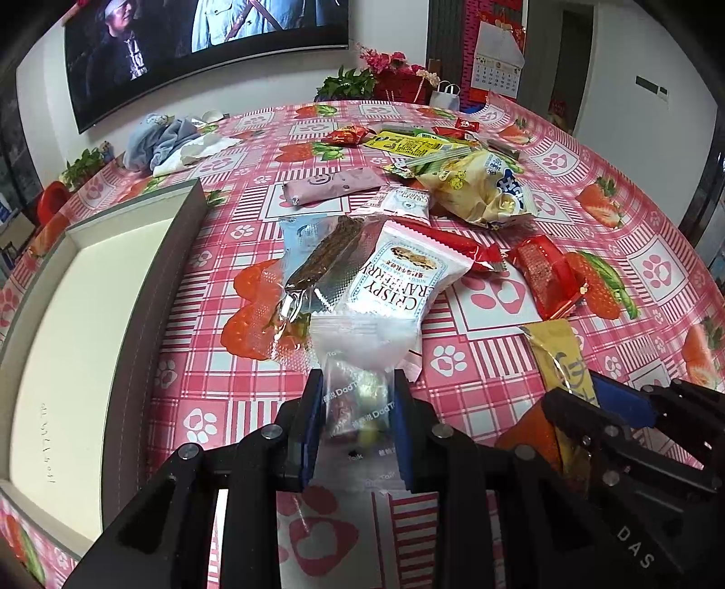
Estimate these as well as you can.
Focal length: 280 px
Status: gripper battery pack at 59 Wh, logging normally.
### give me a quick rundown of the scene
A black gripper is holding a small clear packet over a table covered with a patterned cloth. Assorted snack packets are piled in the middle, with an open tray on the left. A TV, some plants and a wall calendar are visible in the background.

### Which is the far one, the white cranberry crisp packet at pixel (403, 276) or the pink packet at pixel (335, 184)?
The pink packet is more distant.

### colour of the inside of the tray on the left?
Cream

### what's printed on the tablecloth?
Paw prints, strawberries and checks

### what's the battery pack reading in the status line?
59 Wh

